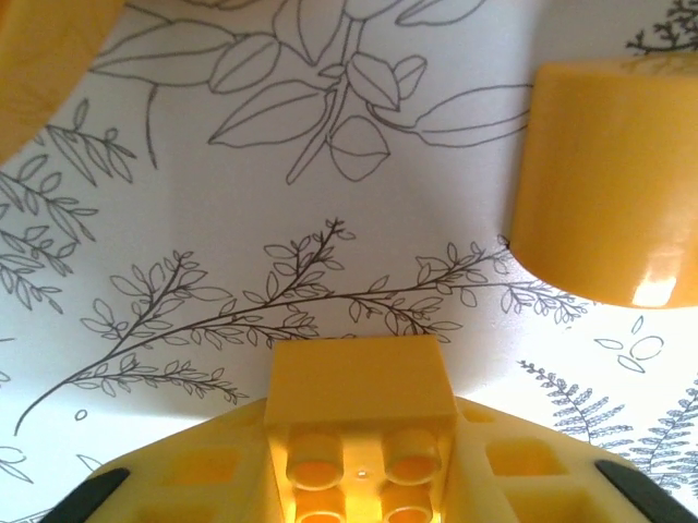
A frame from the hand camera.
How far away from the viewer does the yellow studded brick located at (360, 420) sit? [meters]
About 0.071 m.
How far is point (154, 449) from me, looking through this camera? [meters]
About 0.070 m.
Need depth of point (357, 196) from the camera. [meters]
About 0.068 m.
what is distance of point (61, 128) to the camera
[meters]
About 0.059 m.
